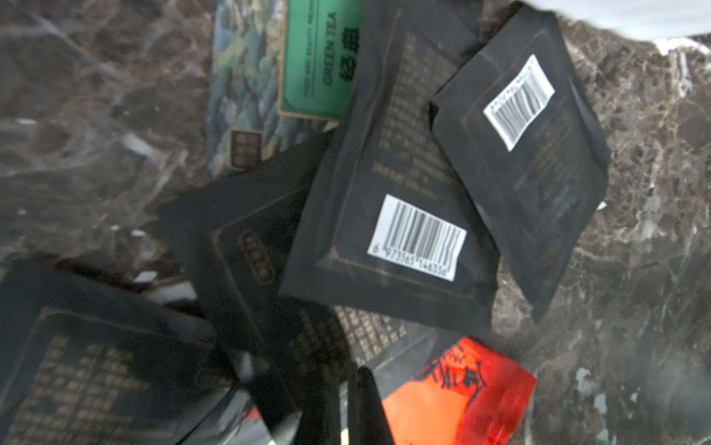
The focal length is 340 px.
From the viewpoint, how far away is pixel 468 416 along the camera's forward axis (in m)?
0.13

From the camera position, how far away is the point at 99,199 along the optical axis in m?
0.09

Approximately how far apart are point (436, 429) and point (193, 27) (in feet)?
0.46

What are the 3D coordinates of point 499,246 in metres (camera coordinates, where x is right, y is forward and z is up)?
(0.049, 0.117, -0.007)

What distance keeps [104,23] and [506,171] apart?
12.3cm

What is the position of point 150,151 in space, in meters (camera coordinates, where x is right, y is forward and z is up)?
(-0.055, 0.089, 0.018)

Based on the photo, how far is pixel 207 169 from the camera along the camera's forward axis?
0.309 ft

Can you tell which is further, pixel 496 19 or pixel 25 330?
pixel 496 19

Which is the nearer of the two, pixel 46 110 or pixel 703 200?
pixel 46 110

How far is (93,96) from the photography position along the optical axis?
0.08 meters

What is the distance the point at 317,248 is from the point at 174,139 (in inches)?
1.89

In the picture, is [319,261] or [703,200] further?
[703,200]

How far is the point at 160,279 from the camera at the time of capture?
9.6cm

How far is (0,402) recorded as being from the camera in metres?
0.09

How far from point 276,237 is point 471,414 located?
0.10 metres

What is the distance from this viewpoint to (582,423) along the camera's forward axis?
0.18 metres

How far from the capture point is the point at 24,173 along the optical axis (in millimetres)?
80
